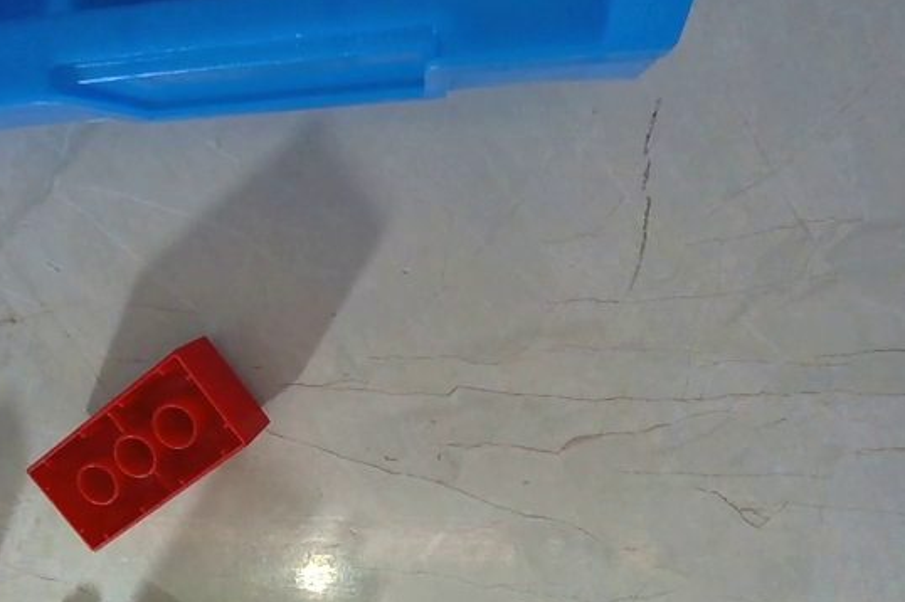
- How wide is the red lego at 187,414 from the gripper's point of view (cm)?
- 3 centimeters or so.
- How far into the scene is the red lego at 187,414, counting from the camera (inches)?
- Roughly 7 inches from the viewpoint.
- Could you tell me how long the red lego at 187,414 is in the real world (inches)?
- 3 inches end to end.
